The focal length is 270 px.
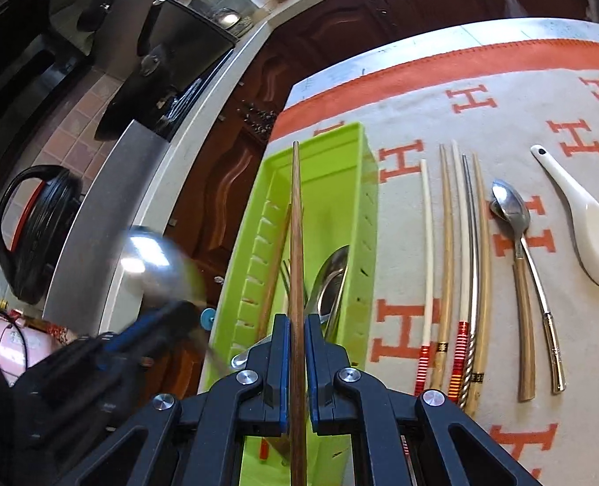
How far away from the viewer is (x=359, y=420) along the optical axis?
0.202 ft

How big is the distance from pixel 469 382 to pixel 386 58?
0.42 m

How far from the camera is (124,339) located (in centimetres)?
10.6

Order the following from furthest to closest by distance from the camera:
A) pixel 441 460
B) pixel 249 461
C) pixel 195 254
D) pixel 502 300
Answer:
1. pixel 195 254
2. pixel 249 461
3. pixel 502 300
4. pixel 441 460

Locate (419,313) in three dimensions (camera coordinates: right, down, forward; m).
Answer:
(0.081, 0.047, 0.166)

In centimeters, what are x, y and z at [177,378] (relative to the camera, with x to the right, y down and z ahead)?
(-18.9, 20.8, 35.1)

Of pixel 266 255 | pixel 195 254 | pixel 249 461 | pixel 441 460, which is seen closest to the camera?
pixel 441 460

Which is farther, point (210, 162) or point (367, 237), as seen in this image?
point (210, 162)

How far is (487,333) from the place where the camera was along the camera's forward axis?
0.13 meters

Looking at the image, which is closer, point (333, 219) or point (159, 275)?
point (159, 275)

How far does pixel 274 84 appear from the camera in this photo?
65.3 centimetres

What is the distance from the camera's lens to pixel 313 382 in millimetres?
78

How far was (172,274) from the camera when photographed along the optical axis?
0.14 meters

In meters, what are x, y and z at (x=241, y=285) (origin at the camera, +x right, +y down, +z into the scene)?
(-0.052, 0.038, 0.235)

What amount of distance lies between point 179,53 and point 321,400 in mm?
982

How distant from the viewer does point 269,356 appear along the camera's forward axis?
0.09m

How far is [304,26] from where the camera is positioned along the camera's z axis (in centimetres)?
65.8

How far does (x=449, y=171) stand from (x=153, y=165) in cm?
43.7

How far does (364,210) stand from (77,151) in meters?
0.97

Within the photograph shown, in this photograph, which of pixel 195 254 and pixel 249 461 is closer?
pixel 249 461

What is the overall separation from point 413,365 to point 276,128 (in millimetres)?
387

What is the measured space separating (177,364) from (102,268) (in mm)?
186

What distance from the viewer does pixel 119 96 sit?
1.519ft
